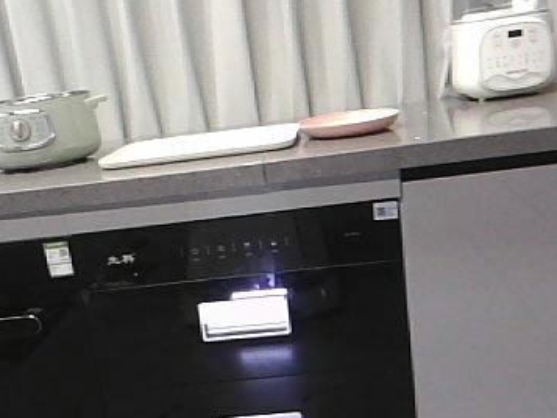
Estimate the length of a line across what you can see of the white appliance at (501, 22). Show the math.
Actual size ~ 19.9 cm
Endpoints: (453, 22), (551, 22)
Apparent size = 551 - 453 = 98 px
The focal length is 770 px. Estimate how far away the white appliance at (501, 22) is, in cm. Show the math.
Depth = focal length * actual size / apparent size = 770 * 19.9 / 98 = 156.4 cm
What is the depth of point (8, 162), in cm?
154.4
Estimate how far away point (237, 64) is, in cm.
185.8
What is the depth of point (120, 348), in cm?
145.3
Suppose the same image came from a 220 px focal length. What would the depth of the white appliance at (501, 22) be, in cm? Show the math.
Depth = focal length * actual size / apparent size = 220 * 19.9 / 98 = 44.7 cm
